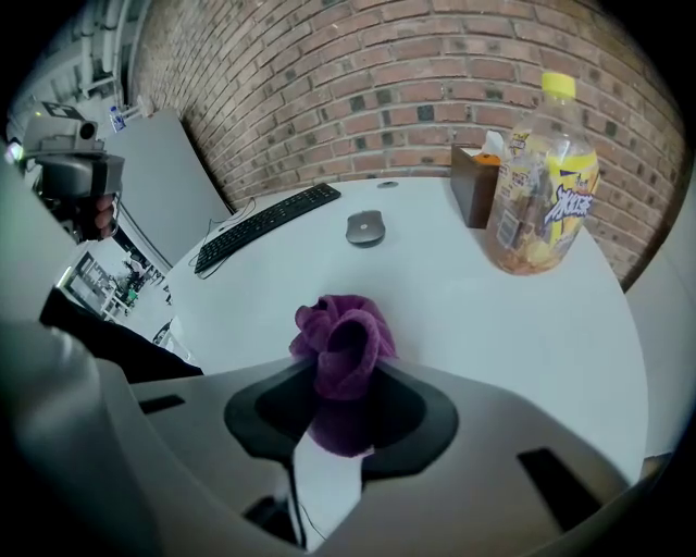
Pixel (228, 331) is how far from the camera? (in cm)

20.0cm

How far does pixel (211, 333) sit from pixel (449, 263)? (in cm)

35.2cm

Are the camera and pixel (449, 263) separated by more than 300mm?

nope

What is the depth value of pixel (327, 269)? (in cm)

23.3cm

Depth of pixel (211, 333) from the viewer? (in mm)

205mm

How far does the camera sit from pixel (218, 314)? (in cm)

22.9cm

